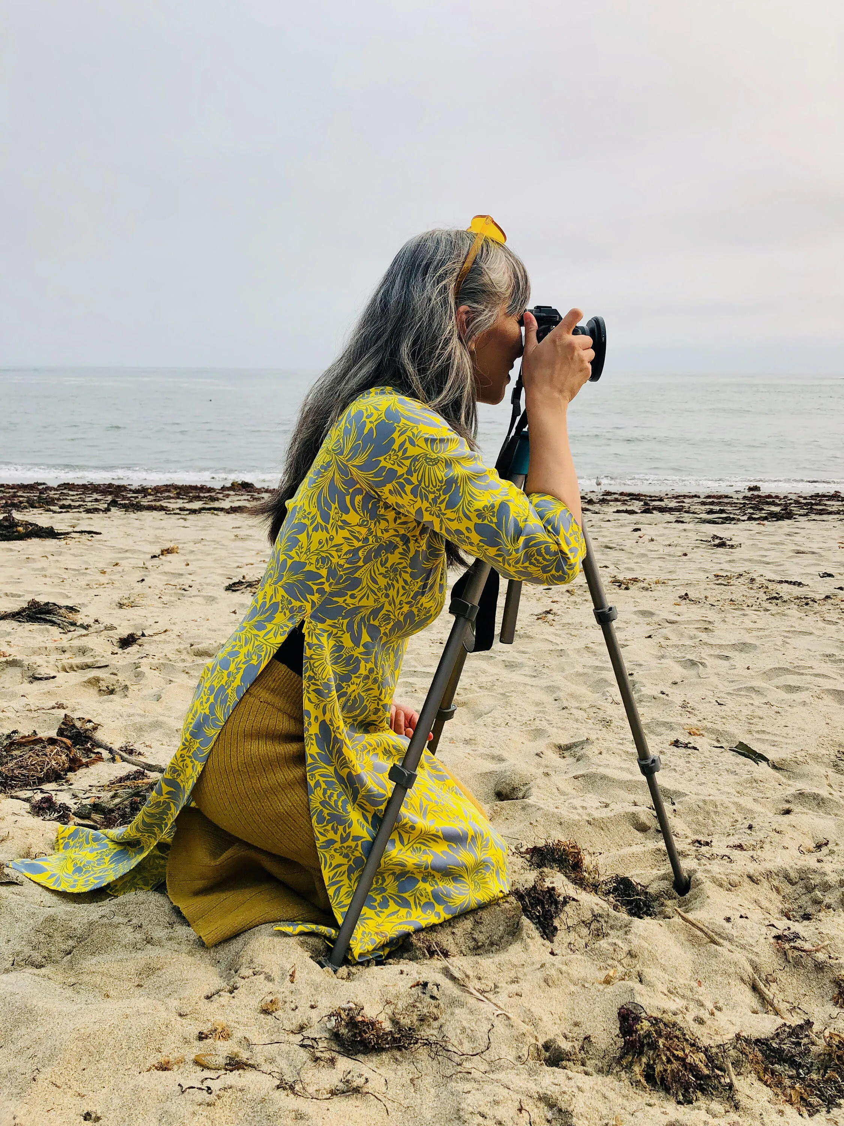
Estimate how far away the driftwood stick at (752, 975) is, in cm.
205.7
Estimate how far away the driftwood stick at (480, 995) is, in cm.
194.5
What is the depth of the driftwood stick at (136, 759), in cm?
323.4
